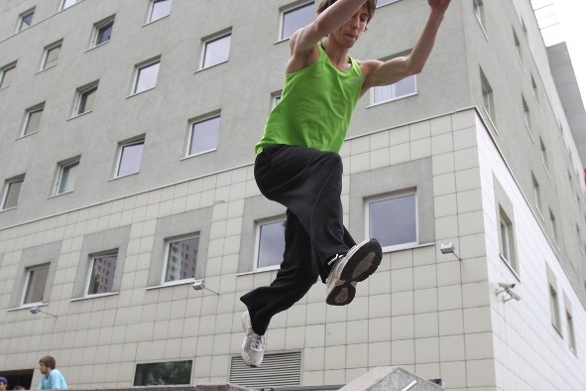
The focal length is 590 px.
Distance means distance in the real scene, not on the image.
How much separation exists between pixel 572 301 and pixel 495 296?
1255 cm

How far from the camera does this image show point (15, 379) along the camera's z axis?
17160mm

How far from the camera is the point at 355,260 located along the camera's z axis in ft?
11.2

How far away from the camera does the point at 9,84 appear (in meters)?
24.7

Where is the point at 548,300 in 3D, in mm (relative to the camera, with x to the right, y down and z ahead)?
(7495, 3063, 16771)

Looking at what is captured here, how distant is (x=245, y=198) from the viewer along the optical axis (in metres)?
15.0

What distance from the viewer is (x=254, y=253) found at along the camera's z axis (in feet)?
46.7

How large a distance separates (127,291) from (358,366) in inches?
286

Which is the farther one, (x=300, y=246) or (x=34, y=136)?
(x=34, y=136)

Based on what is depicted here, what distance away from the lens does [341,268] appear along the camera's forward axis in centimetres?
340

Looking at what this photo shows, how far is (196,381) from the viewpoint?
13376 millimetres

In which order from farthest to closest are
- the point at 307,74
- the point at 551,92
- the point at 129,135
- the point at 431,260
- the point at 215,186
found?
the point at 551,92, the point at 129,135, the point at 215,186, the point at 431,260, the point at 307,74

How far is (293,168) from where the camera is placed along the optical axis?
12.7 feet

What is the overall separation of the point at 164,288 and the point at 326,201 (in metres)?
12.2

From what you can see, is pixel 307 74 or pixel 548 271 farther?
pixel 548 271

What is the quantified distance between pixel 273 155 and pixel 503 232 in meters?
11.2

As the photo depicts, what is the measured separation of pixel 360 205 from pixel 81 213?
31.4 ft

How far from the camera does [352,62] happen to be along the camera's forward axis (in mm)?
4273

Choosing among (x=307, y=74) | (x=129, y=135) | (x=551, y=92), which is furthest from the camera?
(x=551, y=92)

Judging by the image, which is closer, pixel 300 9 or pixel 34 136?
pixel 300 9

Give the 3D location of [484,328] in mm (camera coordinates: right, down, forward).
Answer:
(3466, 2414, 10410)

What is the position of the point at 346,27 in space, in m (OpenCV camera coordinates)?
(0.36, -1.14, 3.99)

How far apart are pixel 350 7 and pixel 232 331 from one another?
11120mm
